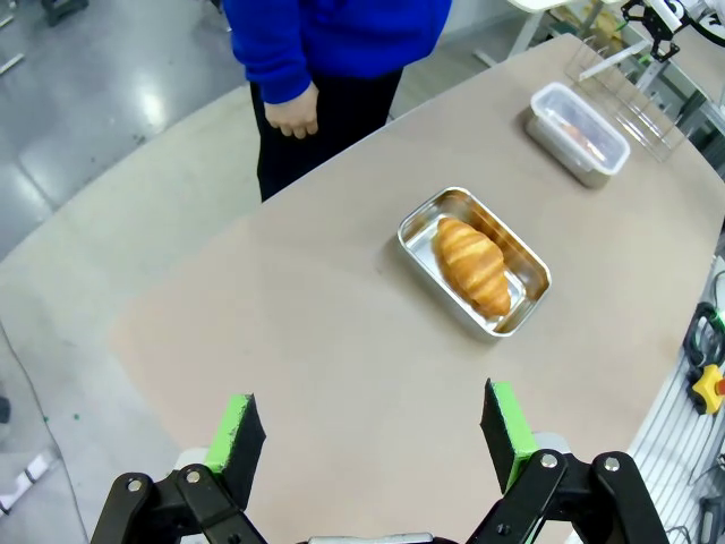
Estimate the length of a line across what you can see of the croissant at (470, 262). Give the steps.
Real size ≈ 13.2 cm
Edge pixels: (437, 229), (510, 302)
Size in pixels = √((510 - 437)² + (302 - 229)²) = 103 px
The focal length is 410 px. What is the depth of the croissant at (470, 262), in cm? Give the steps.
Distance from the camera = focal length × real size / size in pixels = 410 × 13.2 / 103 = 52.5 cm
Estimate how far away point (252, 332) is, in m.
0.463
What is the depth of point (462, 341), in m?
0.494
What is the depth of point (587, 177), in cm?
60.6
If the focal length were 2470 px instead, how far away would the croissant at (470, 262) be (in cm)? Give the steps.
Distance from the camera = focal length × real size / size in pixels = 2470 × 13.2 / 103 = 316.5 cm
